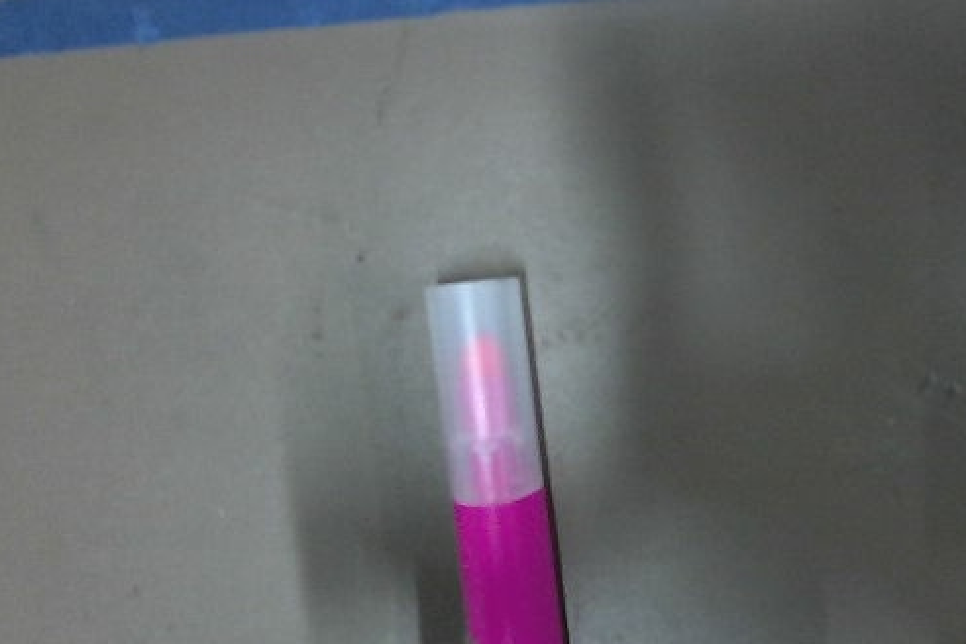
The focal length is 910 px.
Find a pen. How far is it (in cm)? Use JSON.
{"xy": [478, 324], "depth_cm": 15.0}
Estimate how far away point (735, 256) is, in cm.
15.4
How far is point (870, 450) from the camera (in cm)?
15.7
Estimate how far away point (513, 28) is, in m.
0.151
